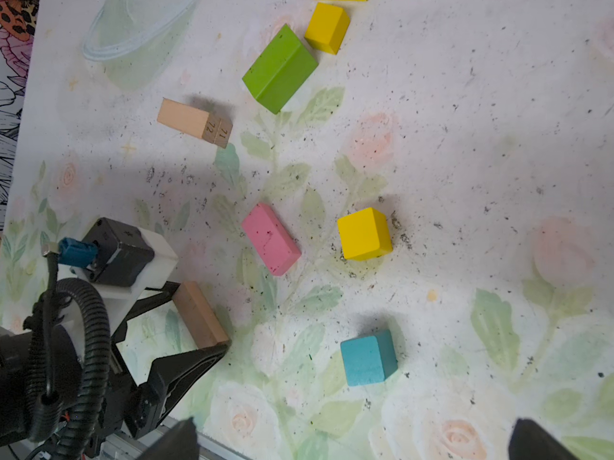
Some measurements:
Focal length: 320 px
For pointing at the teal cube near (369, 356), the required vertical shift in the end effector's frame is down.
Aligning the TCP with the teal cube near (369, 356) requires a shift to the right.
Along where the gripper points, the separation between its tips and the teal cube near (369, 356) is 108 millimeters.
